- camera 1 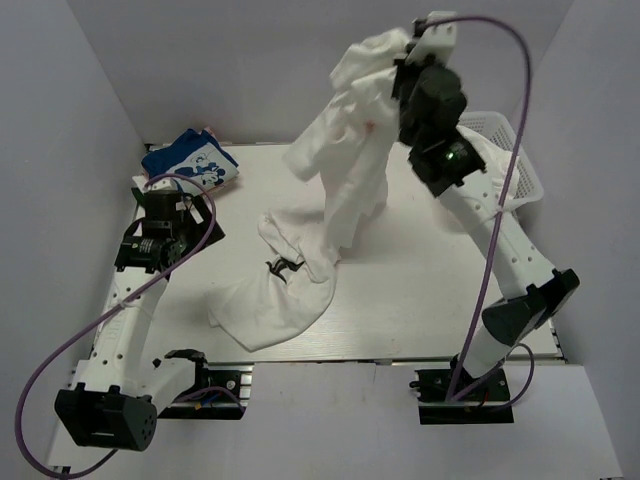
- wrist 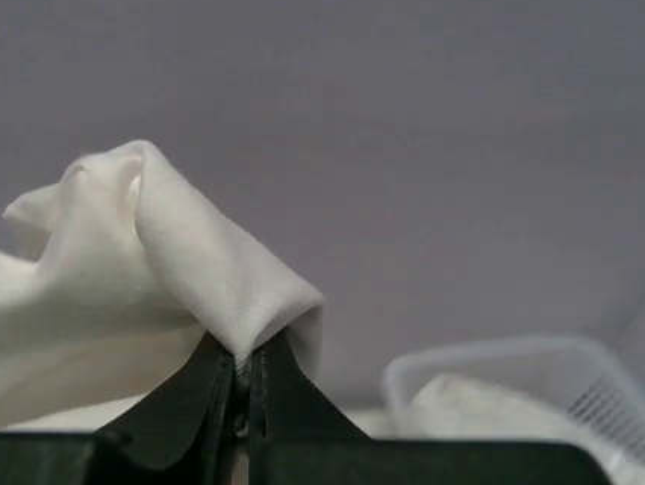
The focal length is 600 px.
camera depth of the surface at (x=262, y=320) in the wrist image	12 cm.
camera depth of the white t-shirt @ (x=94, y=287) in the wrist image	14 cm.
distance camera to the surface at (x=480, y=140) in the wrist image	51 cm.
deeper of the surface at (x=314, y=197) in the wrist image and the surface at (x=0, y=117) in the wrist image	The surface at (x=314, y=197) in the wrist image.
